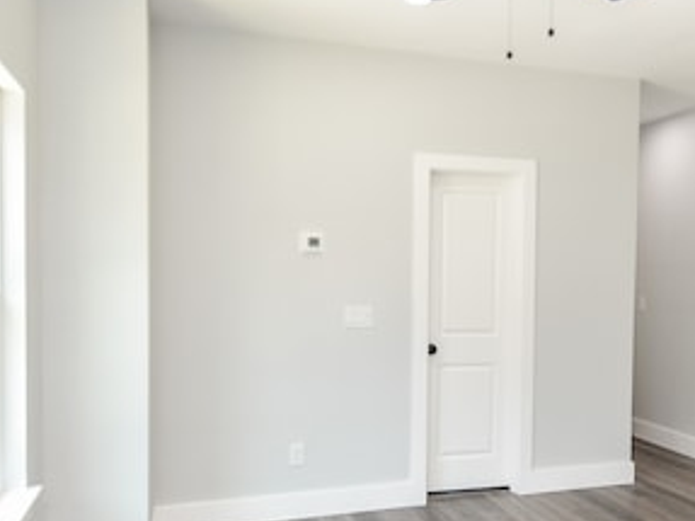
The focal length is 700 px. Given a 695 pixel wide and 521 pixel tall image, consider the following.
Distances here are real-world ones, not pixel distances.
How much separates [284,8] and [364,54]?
683mm

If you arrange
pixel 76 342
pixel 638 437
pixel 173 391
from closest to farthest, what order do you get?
pixel 76 342, pixel 173 391, pixel 638 437

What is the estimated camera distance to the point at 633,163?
4560 mm

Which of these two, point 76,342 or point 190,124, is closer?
point 76,342

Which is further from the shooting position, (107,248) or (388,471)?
(388,471)

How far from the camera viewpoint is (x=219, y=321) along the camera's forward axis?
404 centimetres

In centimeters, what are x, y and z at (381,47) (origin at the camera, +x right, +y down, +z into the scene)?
(23, -125, 420)

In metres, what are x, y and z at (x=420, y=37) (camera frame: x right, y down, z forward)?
(0.43, -1.24, 3.97)

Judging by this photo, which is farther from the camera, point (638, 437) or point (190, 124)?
point (638, 437)

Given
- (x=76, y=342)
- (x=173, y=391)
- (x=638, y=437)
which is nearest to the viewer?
(x=76, y=342)

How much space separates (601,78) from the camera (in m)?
4.51

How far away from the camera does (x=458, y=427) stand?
444cm

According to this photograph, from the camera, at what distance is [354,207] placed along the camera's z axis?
4.20 metres

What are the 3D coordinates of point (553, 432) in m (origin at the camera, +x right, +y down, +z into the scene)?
(1.37, 1.14, 4.42)

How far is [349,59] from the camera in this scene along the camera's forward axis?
4.20 meters

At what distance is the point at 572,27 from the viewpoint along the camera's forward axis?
3651 millimetres

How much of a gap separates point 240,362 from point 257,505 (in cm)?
82

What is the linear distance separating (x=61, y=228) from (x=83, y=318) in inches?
15.8

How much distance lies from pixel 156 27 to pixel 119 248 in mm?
1369

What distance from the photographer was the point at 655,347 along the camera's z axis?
5.51 meters

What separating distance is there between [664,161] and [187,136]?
12.4ft

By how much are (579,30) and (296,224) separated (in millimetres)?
1905

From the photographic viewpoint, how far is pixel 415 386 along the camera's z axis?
4.25 meters
